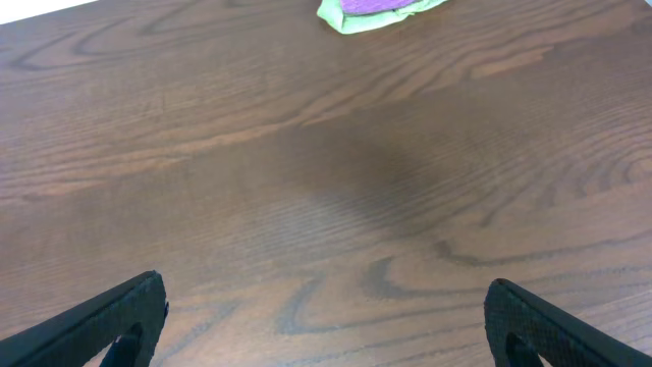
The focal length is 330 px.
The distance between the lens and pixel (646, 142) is 36.3 cm.
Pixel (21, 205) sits 38.9 cm from the camera.
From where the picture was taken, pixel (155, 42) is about 48.5 cm away.
